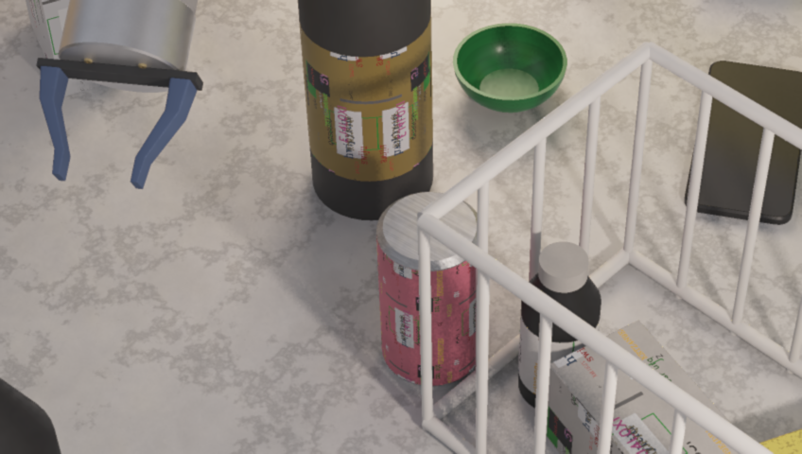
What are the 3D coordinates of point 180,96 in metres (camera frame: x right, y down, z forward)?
(-0.130, -0.077, 1.090)

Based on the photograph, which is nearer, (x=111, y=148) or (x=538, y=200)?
(x=538, y=200)

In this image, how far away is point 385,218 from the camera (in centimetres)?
114.1

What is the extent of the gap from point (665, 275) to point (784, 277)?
0.084 metres

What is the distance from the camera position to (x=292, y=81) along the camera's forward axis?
140.8 centimetres

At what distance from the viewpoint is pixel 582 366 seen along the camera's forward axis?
1121 millimetres

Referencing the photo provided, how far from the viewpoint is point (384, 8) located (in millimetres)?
1167

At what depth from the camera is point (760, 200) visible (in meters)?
1.133

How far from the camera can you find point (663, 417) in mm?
1094

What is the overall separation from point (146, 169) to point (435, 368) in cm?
23.4

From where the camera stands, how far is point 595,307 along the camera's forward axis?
3.714 feet

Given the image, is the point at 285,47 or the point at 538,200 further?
the point at 285,47

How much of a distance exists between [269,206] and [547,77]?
0.238 metres

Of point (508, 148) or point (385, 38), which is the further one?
point (385, 38)

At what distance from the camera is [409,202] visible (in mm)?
1150

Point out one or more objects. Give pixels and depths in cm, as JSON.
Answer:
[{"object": "can", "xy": [444, 293], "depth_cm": 113.4}, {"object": "bowl", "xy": [510, 66], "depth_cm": 140.7}]

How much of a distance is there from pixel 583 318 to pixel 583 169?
0.233 meters

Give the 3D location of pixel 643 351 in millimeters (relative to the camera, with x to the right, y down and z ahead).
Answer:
(148, 76, 1128)
